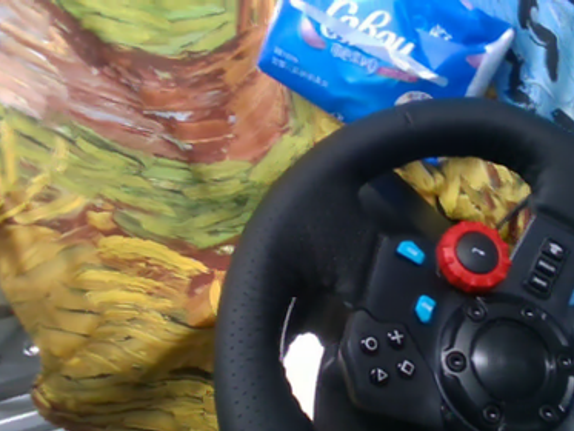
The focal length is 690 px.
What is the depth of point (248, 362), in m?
0.298
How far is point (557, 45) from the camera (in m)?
0.443
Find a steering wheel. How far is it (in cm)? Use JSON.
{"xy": [510, 384], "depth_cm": 32.8}
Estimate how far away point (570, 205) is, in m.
0.361
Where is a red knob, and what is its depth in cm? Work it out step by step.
Position in the image: (471, 248)
Edges: (440, 240), (506, 273)
Apparent size = √((506 − 440)² + (273 − 240)²) = 74 px
True size ≈ 3.6 cm
Distance from the camera = focal length × true size / apparent size = 690 × 3.6 / 74 = 33.6 cm
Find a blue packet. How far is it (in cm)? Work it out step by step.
Position in the image: (368, 54)
Edges: (259, 60), (500, 60)
Apparent size = 500 − 259 = 241 px
True size ≈ 15.7 cm
Distance from the camera = focal length × true size / apparent size = 690 × 15.7 / 241 = 45.0 cm
